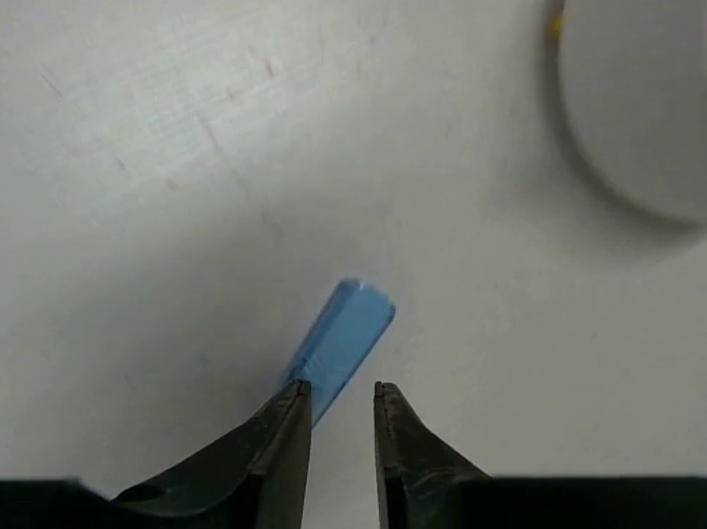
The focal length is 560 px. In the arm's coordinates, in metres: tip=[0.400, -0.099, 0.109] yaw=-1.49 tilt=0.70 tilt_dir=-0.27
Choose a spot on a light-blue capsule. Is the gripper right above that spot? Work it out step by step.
Light-blue capsule: pixel (344, 342)
Where the gripper would land: (289, 321)
Error right in the image ≈ 0.021 m
Error up in the image ≈ -0.008 m
Image right, in the arm's axes = (cos(yaw), sin(yaw)) = (cos(-1.49), sin(-1.49)) = (0.081, -0.997)
Image up, in the arm's axes = (-sin(yaw), cos(yaw)) = (0.997, 0.081)
Move = error right * image right + error up * image up = 0.021 * (0.081, -0.997) + (-0.008) * (0.997, 0.081) = (-0.006, -0.022) m
Goal = tip + move = (0.400, -0.099) + (-0.006, -0.022) = (0.394, -0.121) m
Distance to move = sqrt((-0.006)^2 + (-0.022)^2) = 0.023 m
Lined up (within 0.02 m)? 0.023 >= 0.02, so no
